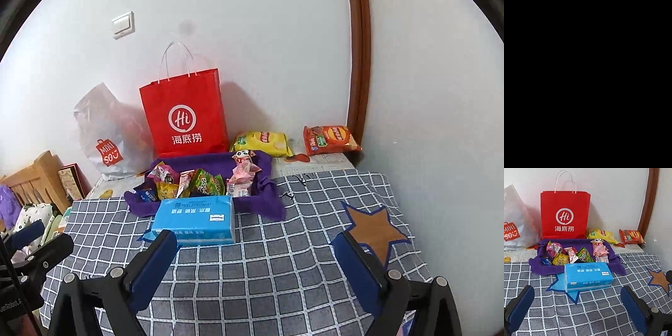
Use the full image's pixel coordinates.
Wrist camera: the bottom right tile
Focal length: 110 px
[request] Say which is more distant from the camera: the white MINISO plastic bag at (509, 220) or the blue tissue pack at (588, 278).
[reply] the white MINISO plastic bag
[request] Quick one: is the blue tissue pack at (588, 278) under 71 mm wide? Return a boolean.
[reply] false
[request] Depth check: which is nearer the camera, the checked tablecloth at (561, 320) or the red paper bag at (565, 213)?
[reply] the checked tablecloth
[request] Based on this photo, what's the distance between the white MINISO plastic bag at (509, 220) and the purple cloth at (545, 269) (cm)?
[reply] 27.6 cm
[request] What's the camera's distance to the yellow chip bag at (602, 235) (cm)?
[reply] 63.3 cm
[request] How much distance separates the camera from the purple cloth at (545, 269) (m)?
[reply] 0.390 m
